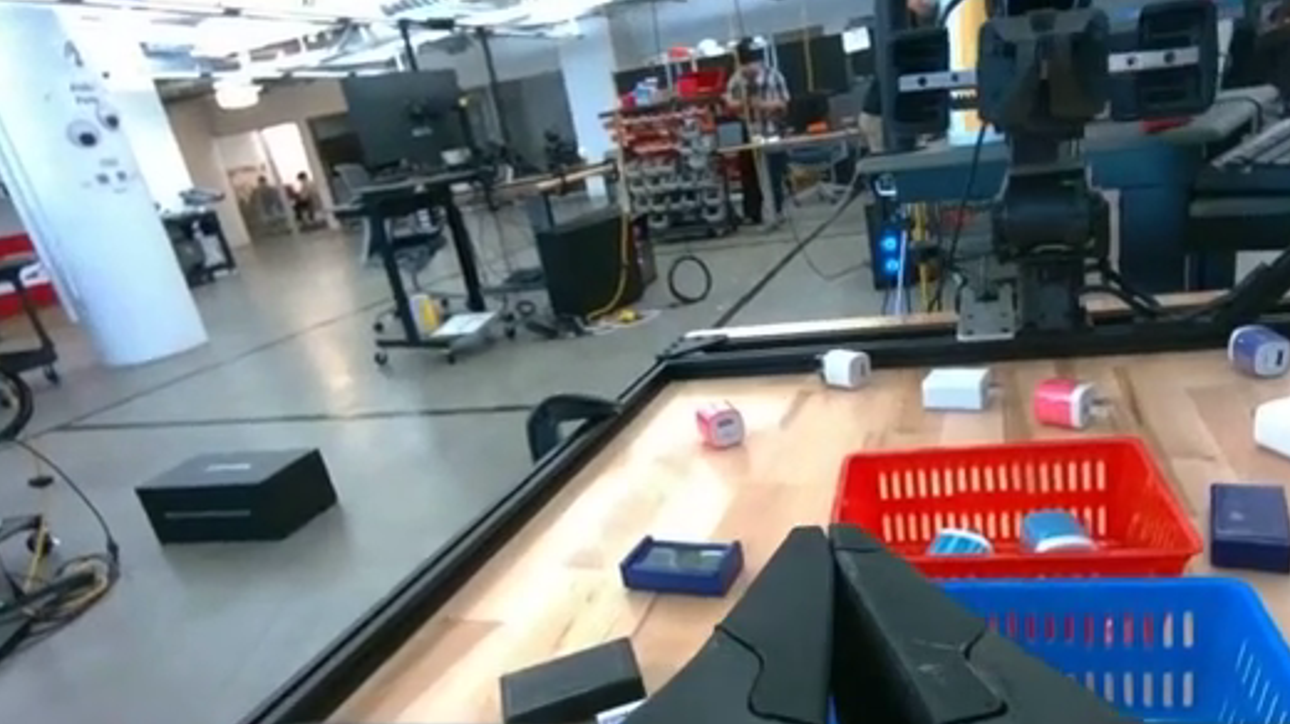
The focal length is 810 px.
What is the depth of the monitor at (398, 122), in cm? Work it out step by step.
True size ≈ 48.8 cm
Edges: (352, 128), (463, 116)
Size in the image = sqrt((463 - 352)^2 + (128 - 116)^2) = 112 px
Distance = focal length * true size / size in the image = 810 * 48.8 / 112 = 352.9 cm
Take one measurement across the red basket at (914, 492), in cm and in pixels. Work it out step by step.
True size ≈ 15.9 cm
Edges: (834, 510), (1181, 506)
Size in the image = sqrt((1181 - 834)^2 + (510 - 506)^2) = 347 px
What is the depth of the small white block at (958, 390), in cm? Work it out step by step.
True size ≈ 4.7 cm
Edges: (924, 390), (986, 390)
Size in the image = 986 - 924 = 62 px
Distance = focal length * true size / size in the image = 810 * 4.7 / 62 = 61.4 cm
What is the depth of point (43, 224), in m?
4.294
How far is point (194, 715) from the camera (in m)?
1.768
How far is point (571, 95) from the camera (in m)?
4.903
